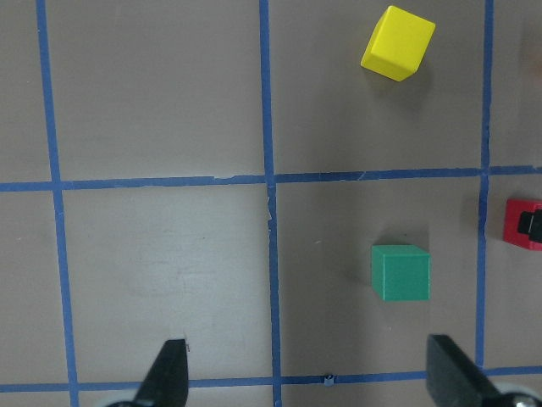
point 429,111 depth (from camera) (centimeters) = 43.5
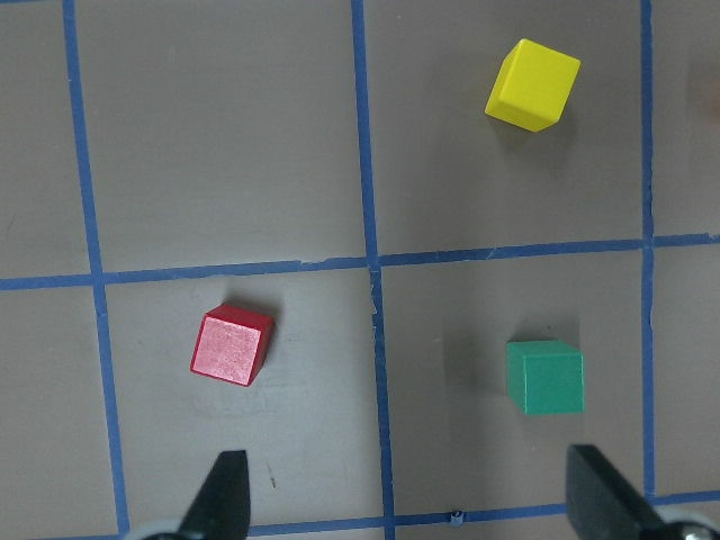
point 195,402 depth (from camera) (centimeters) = 46.5
